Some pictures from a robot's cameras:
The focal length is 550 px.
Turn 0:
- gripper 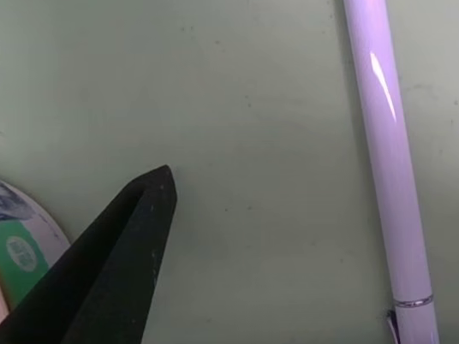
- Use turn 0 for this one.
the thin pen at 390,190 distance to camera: 4.8 in
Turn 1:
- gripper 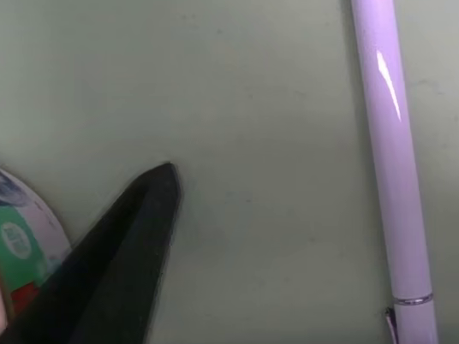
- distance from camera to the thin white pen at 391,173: 4.7 in
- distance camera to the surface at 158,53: 5.2 in
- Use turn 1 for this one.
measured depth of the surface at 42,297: 3.5 in
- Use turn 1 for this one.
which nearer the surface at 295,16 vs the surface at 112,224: The surface at 112,224
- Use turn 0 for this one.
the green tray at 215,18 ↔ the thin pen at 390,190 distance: 2.2 in
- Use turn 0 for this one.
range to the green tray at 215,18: 5.2 in
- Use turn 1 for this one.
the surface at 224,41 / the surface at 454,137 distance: 2.3 in
